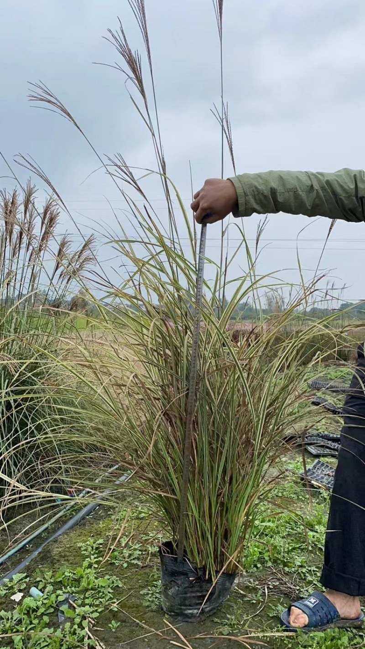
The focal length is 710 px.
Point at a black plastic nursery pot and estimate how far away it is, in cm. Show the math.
Pixel: (190, 587)
Endpoints: (159, 552), (216, 609)
Size in the image = √((216 - 159)² + (609 - 552)²) = 81 px
Real size ≈ 24.7 cm
Depth = focal length × real size / size in the image = 710 × 24.7 / 81 = 216.5 cm
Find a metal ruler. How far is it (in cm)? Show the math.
Pixel: (190, 393)
Endpoints: (180, 559), (203, 224)
Size in the image = √((203 - 180)² + (559 - 224)²) = 336 px
Real size ≈ 93.4 cm
Depth = focal length × real size / size in the image = 710 × 93.4 / 336 = 197.4 cm
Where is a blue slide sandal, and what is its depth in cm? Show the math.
Pixel: (320, 615)
Endpoints: (283, 611), (363, 620)
Size in the image = √((363 - 283)² + (620 - 611)²) = 81 px
Real size ≈ 25.2 cm
Depth = focal length × real size / size in the image = 710 × 25.2 / 81 = 220.9 cm
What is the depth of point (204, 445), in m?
2.076
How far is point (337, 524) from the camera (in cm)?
224.3
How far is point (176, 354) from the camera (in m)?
2.122
